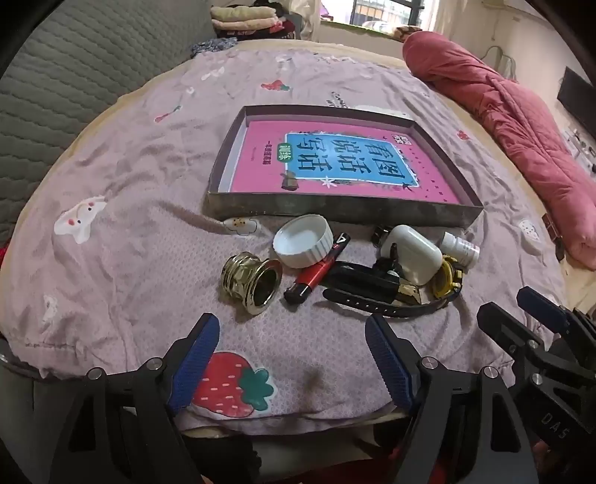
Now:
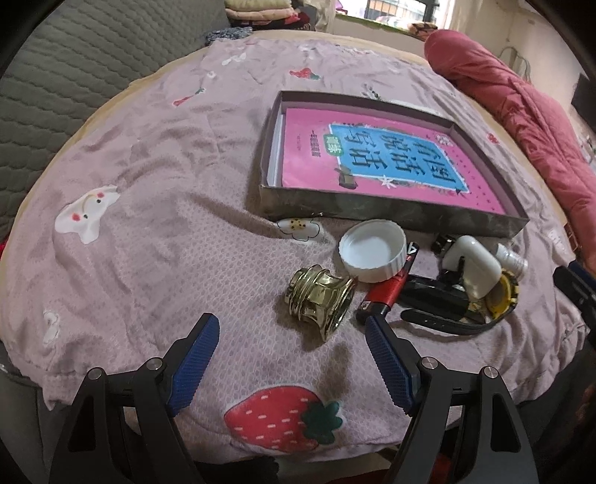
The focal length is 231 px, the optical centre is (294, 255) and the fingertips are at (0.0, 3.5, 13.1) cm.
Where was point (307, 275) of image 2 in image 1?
[235, 259]
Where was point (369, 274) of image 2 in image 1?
[293, 260]
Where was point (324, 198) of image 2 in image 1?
[264, 199]
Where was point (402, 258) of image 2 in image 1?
[324, 246]
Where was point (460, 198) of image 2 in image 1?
[406, 192]
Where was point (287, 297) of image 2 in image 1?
[222, 278]
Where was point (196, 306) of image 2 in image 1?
[157, 287]
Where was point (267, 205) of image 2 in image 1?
[215, 208]
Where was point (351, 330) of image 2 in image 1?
[279, 307]
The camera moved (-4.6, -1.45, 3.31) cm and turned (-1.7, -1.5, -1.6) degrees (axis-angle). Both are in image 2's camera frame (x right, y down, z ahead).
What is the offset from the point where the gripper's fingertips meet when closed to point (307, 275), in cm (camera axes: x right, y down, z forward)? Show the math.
Match in image 1: (235, 259)
Lens distortion: small
Corrected for the turn = (235, 259) rotated by (1.7, 1.5, 1.6) degrees = (241, 251)
Shift in x = 241 - 307 = -66 px
Pixels from centre = 241 - 294 = -53 px
Depth = (focal length * move right - pixels from centre * move ahead) / shift = (231 * (-4.6) - (-53) * 3.31) / (-66) = (-1062.6 - (-175.43)) / (-66) = -887.17 / (-66) = 13.4 cm
Right of the camera = (x - centre x) * depth / focal length = (307 - 294) * 13.4 / 231 = 0.8 cm
Down from the camera = (y - centre y) * depth / focal length = (275 - 255) * 13.4 / 231 = 1.2 cm
Offset = (right, down, depth) - fingertips = (0.8, 1.2, 13.4) - (0.0, 3.5, 13.1) = (0.8, -2.3, 0.3) cm
Is that point where the fingertips would close? no
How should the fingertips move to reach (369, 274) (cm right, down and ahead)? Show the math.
Match in image 1: (293, 260)
Lens distortion: small
Corrected for the turn = (293, 260) rotated by (1.7, 1.5, 1.6) degrees = (299, 253)
Shift in x = 299 - 369 = -70 px
Pixels from centre = 299 - 294 = 5 px
Depth = (focal length * move right - pixels from centre * move ahead) / shift = (231 * (-4.6) - 5 * 3.31) / (-70) = (-1062.6 - 16.55) / (-70) = -1079.15 / (-70) = 15.4 cm
Right of the camera ≈ 5.2 cm
Down from the camera ≈ 1.3 cm
Offset = (right, down, depth) - fingertips = (5.2, 1.3, 15.4) - (0.0, 3.5, 13.1) = (5.2, -2.2, 2.3) cm
Is that point where the fingertips would close? no
